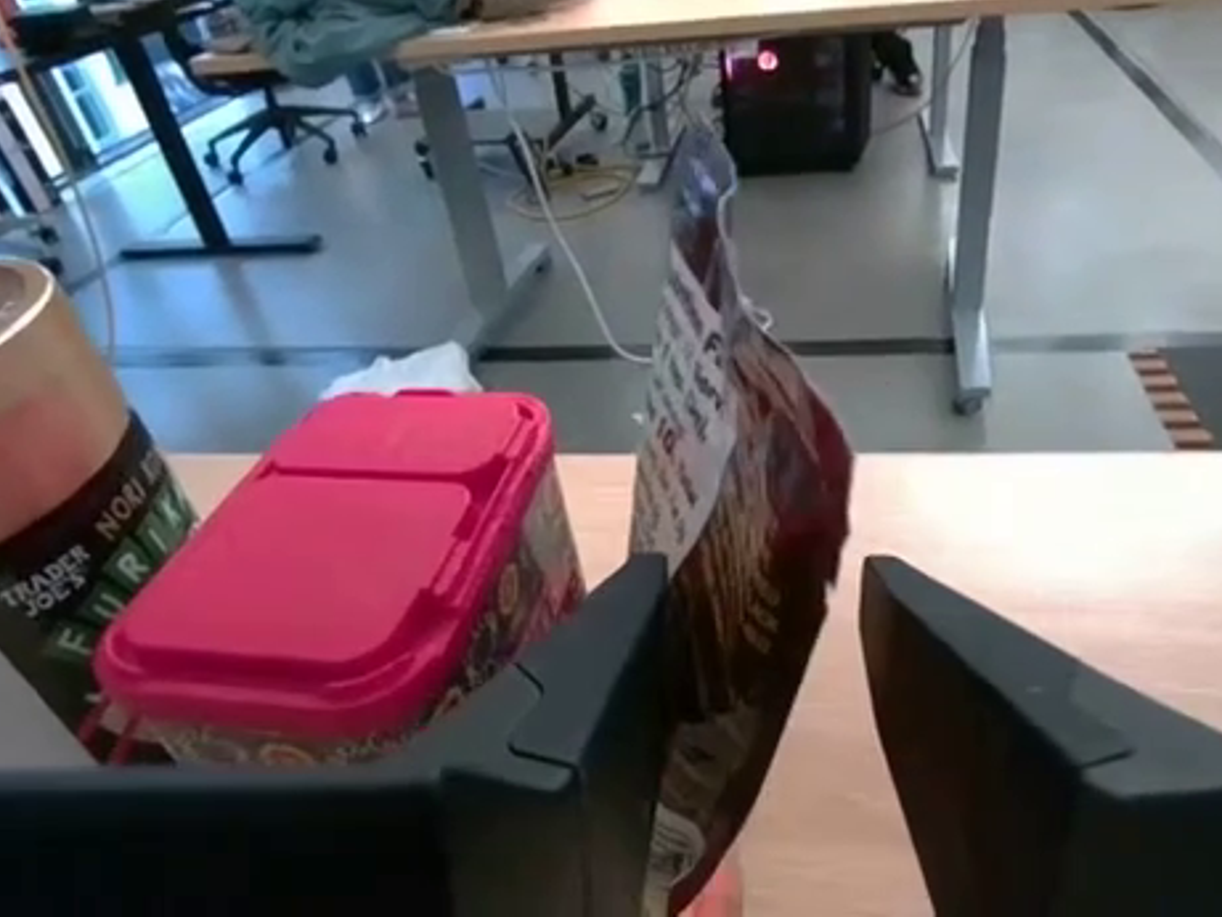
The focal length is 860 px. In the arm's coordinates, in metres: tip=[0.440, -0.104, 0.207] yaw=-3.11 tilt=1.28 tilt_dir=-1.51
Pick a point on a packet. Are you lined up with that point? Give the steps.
Packet: at (738, 494)
Going straight down, the gripper lands at: (773, 589)
Gap right in the image: about -0.003 m
Gap up in the image: about 0.001 m
Image right, in the arm's axes = (cos(yaw), sin(yaw)) = (cos(-3.11), sin(-3.11)) = (-1.000, -0.032)
Image up, in the arm's axes = (-sin(yaw), cos(yaw)) = (0.032, -1.000)
Move = gap right * image right + gap up * image up = -0.003 * (-1.000, -0.032) + 0.001 * (0.032, -1.000) = (0.003, -0.001) m
Target = tip + move = (0.440, -0.104) + (0.003, -0.001) = (0.443, -0.105) m
Length of the move = sqrt(0.003^2 + (-0.001)^2) = 0.003 m
Lined up (within 0.02 m)? 0.003 < 0.02, so yes
